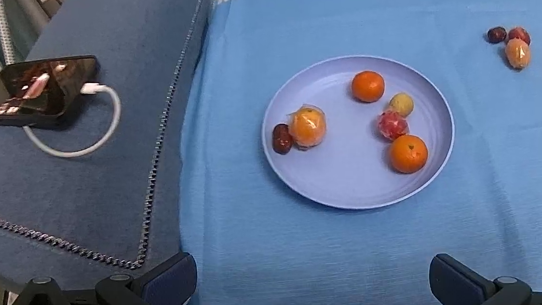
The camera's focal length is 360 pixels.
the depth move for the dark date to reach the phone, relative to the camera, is closer
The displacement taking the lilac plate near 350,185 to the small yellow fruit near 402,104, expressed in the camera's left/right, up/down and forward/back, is 5.8 cm right, 8.5 cm up and 1.9 cm forward.
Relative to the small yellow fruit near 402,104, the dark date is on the left in the image.
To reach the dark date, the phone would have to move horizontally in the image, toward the right.
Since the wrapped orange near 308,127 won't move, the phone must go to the right in the image to meet it.
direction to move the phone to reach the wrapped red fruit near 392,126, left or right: right
